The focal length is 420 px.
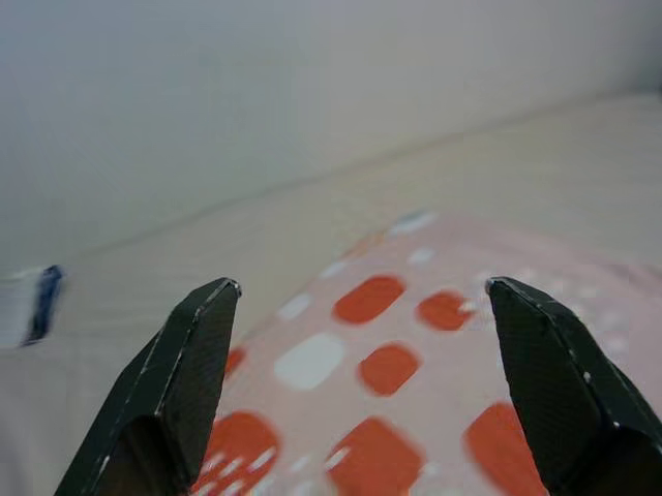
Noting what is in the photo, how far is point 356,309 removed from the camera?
1.206 ft

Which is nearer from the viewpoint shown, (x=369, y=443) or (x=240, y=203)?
(x=369, y=443)

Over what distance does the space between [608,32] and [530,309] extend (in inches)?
43.72

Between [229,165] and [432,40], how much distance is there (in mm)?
469

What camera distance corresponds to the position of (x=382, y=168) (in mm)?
883

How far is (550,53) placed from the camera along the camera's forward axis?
89.9cm

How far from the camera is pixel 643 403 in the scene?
0.221 feet

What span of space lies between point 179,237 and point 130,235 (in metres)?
0.109

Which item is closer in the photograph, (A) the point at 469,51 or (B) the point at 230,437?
(B) the point at 230,437

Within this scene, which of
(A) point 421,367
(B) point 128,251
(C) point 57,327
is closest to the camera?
(A) point 421,367

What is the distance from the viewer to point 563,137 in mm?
884

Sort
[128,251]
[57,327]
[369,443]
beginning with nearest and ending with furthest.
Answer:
[369,443]
[57,327]
[128,251]

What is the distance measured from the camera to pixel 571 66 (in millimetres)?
932

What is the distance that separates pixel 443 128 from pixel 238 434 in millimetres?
795

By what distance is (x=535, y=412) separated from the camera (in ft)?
0.277

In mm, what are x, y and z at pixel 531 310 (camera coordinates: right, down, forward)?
(41, 13, 88)

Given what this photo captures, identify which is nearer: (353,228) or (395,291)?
(395,291)

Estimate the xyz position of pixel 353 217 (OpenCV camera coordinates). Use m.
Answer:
(0.033, -0.056, 0.766)

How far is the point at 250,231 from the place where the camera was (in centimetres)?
78.1

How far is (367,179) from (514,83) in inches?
15.62

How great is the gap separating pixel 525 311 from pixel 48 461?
0.619 m

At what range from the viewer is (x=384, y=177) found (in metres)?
0.856

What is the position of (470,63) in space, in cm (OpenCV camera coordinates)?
(27.8, -38.1, 86.0)
